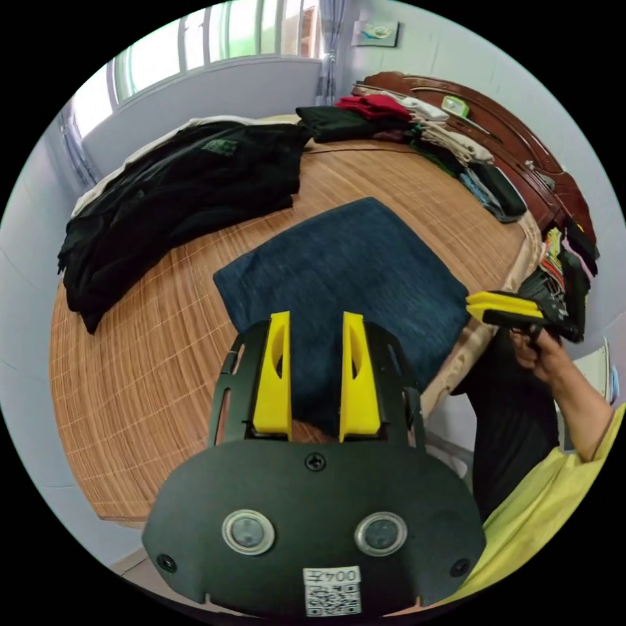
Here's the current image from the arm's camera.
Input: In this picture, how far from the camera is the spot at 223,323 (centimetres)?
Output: 34.0
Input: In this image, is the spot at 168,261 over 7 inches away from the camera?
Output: yes
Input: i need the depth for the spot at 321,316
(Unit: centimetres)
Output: 28.4
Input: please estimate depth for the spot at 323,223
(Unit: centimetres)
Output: 33.1
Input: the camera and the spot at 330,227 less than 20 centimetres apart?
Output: no
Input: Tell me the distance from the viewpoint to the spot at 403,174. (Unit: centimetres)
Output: 63.4
